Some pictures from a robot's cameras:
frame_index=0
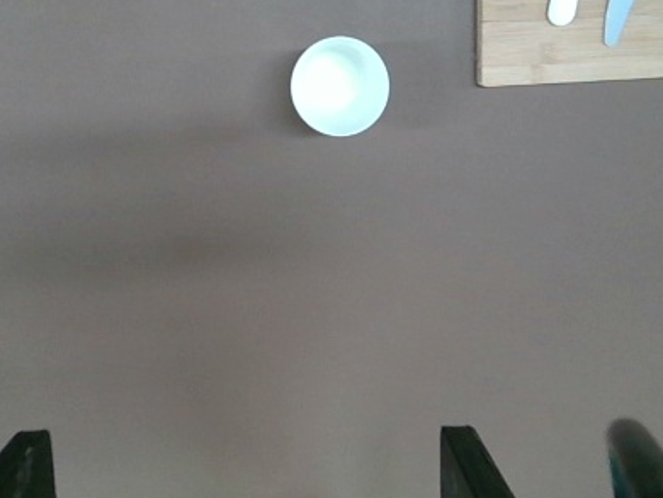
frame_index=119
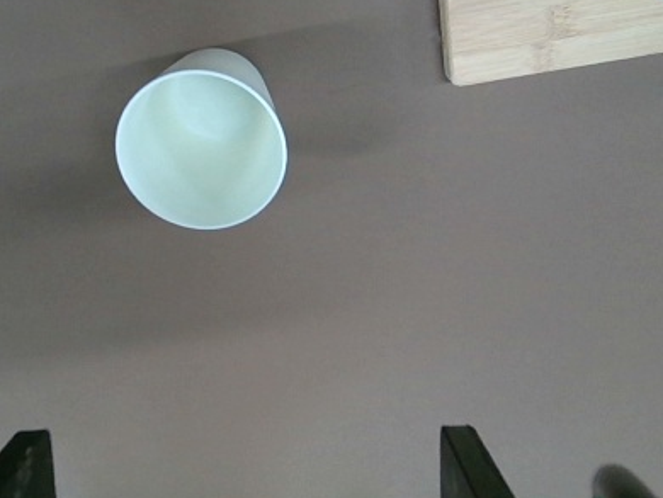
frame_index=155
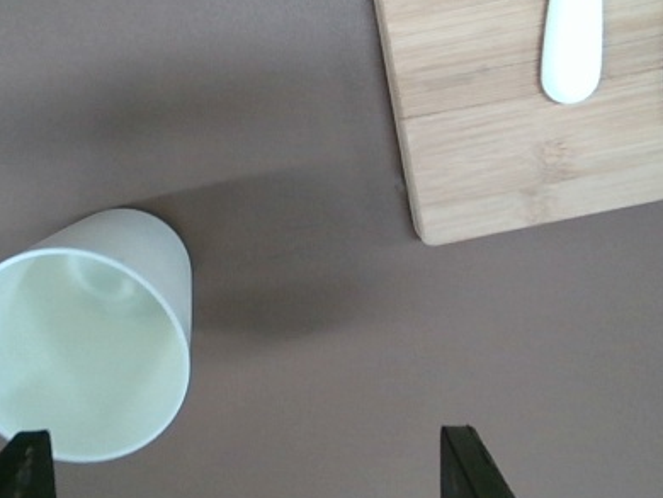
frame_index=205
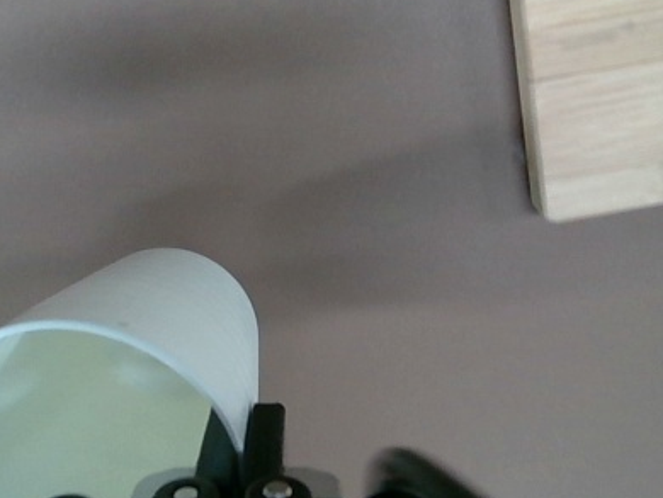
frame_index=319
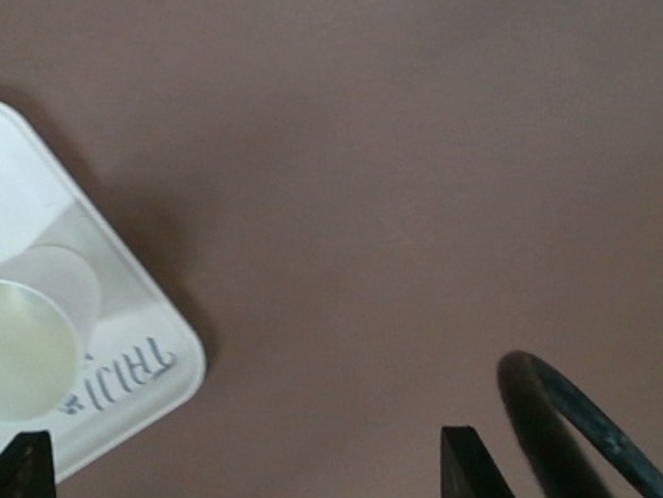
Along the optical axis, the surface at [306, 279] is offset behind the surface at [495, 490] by 27.6 centimetres.
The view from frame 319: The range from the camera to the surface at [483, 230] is 40.0 centimetres.
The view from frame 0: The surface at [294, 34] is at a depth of 56.6 centimetres.
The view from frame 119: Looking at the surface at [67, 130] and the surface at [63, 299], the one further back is the surface at [63, 299].
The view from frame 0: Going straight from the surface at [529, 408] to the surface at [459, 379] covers 8.0 centimetres.
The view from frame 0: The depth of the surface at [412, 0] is 56.2 centimetres.
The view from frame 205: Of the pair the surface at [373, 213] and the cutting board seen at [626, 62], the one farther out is the surface at [373, 213].
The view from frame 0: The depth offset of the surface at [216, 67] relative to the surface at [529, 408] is -12.7 centimetres.
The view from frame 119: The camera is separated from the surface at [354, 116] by 36.7 centimetres.
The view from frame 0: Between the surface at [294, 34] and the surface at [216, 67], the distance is 7.5 centimetres.
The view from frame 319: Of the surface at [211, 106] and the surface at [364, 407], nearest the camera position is the surface at [211, 106].
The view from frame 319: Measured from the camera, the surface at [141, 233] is 38.0 centimetres away.
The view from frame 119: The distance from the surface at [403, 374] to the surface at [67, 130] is 27.3 centimetres.
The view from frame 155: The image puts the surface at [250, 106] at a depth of 26.5 centimetres.
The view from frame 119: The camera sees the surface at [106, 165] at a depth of 36.9 centimetres.
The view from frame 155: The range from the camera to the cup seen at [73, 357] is 25.5 centimetres.
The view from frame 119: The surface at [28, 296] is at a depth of 41.0 centimetres.
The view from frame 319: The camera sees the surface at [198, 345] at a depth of 39.7 centimetres.
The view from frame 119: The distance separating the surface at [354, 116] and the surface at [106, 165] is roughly 14.5 centimetres.
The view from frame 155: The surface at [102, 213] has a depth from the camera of 27.0 centimetres.
